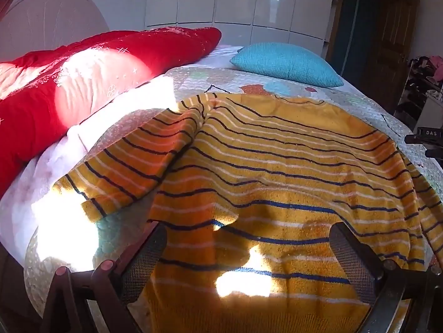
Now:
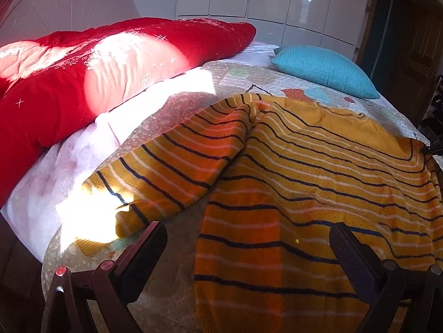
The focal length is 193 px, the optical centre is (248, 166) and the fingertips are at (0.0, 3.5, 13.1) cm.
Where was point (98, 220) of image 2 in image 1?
[66, 215]
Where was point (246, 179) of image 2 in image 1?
[190, 168]
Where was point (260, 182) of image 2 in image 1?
[203, 169]
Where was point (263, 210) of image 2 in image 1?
[202, 194]
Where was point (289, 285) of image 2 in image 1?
[223, 261]
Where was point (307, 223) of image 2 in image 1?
[248, 204]
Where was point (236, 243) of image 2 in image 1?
[178, 226]
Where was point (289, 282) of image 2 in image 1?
[223, 259]
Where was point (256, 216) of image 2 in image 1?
[196, 200]
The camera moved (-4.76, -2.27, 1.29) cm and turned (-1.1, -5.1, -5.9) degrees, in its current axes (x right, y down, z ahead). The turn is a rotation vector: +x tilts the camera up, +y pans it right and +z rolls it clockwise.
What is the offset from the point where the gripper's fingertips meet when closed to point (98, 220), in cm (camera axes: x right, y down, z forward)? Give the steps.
Same point in image 1: (66, 215)
Lens distortion: too large to triangulate
Estimated depth ≈ 14.8 cm
Right of the camera ≈ -15.3 cm
Down from the camera ≈ 5.5 cm
From the fingertips = (right, down, depth) − fingertips = (-15.3, 5.5, 14.8) − (0.0, 3.5, 13.1) = (-15.3, 2.0, 1.7) cm
Between the fingers? no
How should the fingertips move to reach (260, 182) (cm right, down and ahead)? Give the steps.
Same point in image 1: (203, 169)
Lens distortion: small
Without the rotation = (203, 169) rotated by (1.1, 5.1, 5.9) degrees = (221, 162)
Shift in x = 221 − 260 = -39 px
Pixels from centre = 221 − 248 = -27 px
Depth = (focal length × move right − pixels from centre × move ahead) / shift = (193 × (-4.76) − (-27) × 1.29) / (-39) = (-918.68 − (-34.83)) / (-39) = -883.85 / (-39) = 22.7 cm
Right of the camera = (x − centre x) × depth / focal length = (260 − 248) × 22.7 / 193 = 1.4 cm
Down from the camera = (y − centre y) × depth / focal length = (182 − 166) × 22.7 / 193 = 1.9 cm
From the fingertips = (right, down, depth) − fingertips = (1.4, 1.9, 22.7) − (0.0, 3.5, 13.1) = (1.4, -1.6, 9.6) cm
Between the fingers? no
